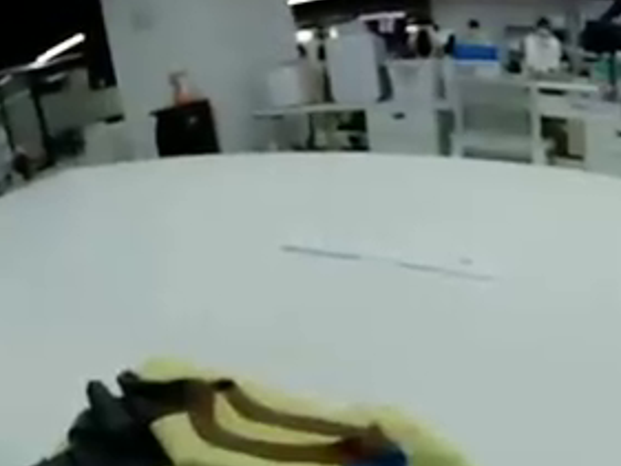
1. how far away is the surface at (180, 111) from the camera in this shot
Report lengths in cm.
Looks like 274.4 cm.
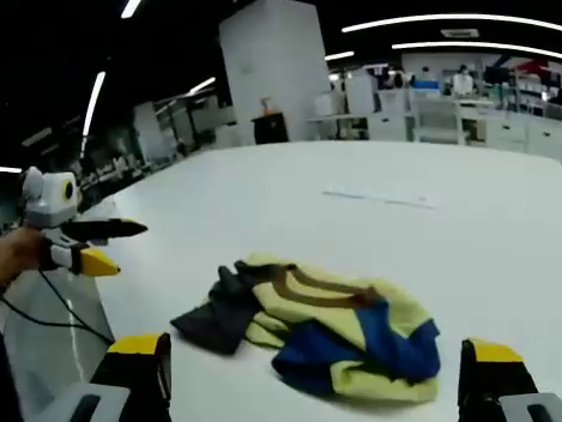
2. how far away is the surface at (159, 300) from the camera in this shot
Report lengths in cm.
Looks like 39.6 cm.
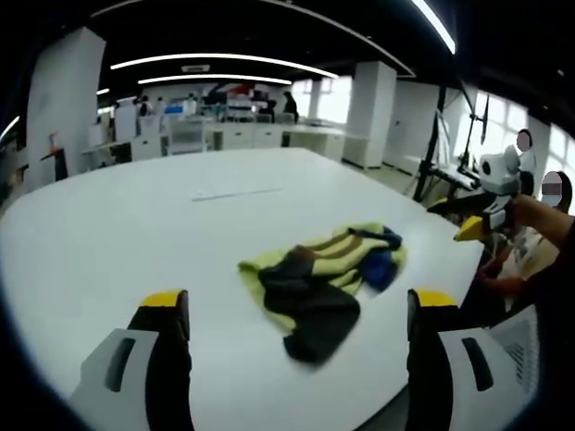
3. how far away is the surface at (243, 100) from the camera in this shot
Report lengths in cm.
Looks like 489.6 cm.
